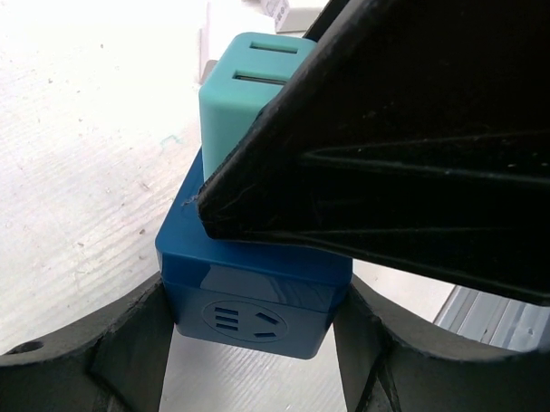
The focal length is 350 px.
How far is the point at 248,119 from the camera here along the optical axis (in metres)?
0.08

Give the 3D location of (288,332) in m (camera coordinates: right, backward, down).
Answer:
(0.005, -0.120, 0.044)

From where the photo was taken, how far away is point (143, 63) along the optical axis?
248 mm

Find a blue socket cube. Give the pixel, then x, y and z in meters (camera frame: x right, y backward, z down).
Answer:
(252, 291), at (-0.007, -0.104, 0.025)

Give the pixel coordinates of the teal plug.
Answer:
[243,91]

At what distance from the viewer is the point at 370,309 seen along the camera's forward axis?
94 mm

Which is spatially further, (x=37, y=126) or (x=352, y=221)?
(x=37, y=126)

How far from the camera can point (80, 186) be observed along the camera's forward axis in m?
0.20

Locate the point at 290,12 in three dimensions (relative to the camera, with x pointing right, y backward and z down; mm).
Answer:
(13, -290, -159)

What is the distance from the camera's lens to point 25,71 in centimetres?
21.4

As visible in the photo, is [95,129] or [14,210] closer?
[14,210]

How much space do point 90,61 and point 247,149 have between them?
0.707 feet

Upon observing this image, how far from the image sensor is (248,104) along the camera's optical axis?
74mm

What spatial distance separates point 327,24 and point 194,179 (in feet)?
0.21

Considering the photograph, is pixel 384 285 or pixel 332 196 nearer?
pixel 332 196

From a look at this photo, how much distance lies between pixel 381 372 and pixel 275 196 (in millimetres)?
47

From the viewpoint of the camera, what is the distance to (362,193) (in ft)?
0.23

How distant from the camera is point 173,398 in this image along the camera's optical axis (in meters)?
0.19

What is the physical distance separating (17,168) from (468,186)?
222 mm
